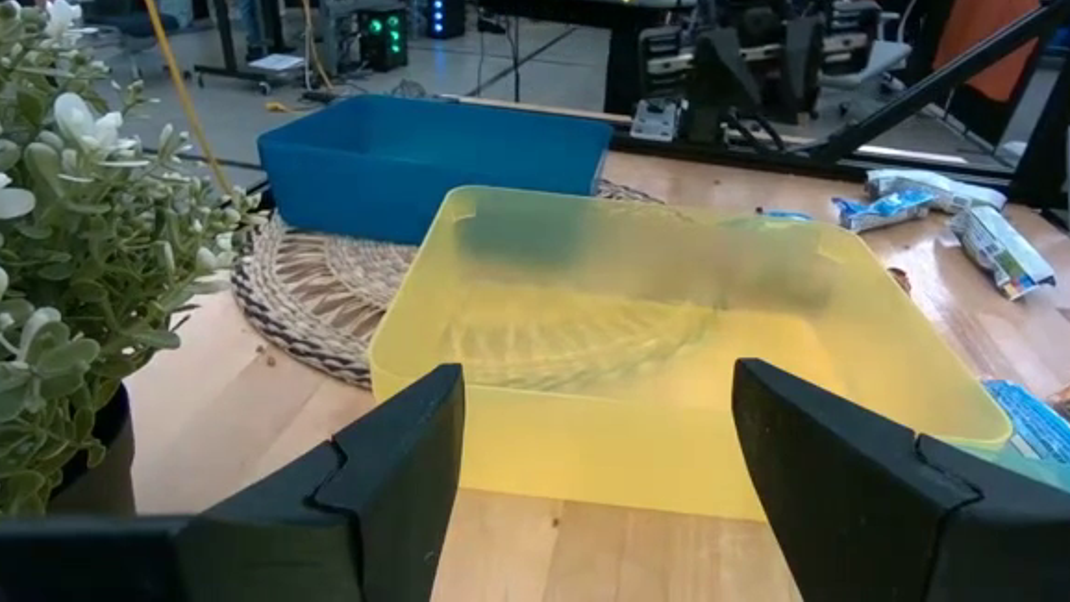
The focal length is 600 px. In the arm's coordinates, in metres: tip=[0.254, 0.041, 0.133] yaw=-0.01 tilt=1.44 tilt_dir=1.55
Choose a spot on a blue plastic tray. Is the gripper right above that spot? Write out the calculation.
Blue plastic tray: pixel (369, 160)
Going straight down, the gripper lands: below the image
Error right in the image ≈ -0.128 m
Error up in the image ≈ 0.328 m
Image right, in the arm's axes = (cos(yaw), sin(yaw)) = (cos(-0.01), sin(-0.01)) = (1.000, -0.010)
Image up, in the arm's axes = (-sin(yaw), cos(yaw)) = (0.010, 1.000)
Move = error right × image right + error up × image up = -0.128 × (1.000, -0.010) + 0.328 × (0.010, 1.000) = (-0.125, 0.329) m
Goal = tip + move = (0.254, 0.041) + (-0.125, 0.329) = (0.129, 0.370) m
Length of the move = √((-0.125)² + 0.329²) = 0.352 m
Lined up (within 0.02 m)? 0.352 ≥ 0.02, so no
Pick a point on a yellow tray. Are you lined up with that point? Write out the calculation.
Yellow tray: pixel (598, 302)
Going straight down, the gripper lands: below the image
Error right in the image ≈ 0.039 m
Error up in the image ≈ 0.267 m
Image right, in the arm's axes = (cos(yaw), sin(yaw)) = (cos(-0.01), sin(-0.01)) = (1.000, -0.010)
Image up, in the arm's axes = (-sin(yaw), cos(yaw)) = (0.010, 1.000)
Move = error right × image right + error up × image up = 0.039 × (1.000, -0.010) + 0.267 × (0.010, 1.000) = (0.042, 0.267) m
Goal = tip + move = (0.254, 0.041) + (0.042, 0.267) = (0.296, 0.308) m
Length of the move = √(0.042² + 0.267²) = 0.270 m
Lined up (within 0.02 m)? 0.270 ≥ 0.02, so no
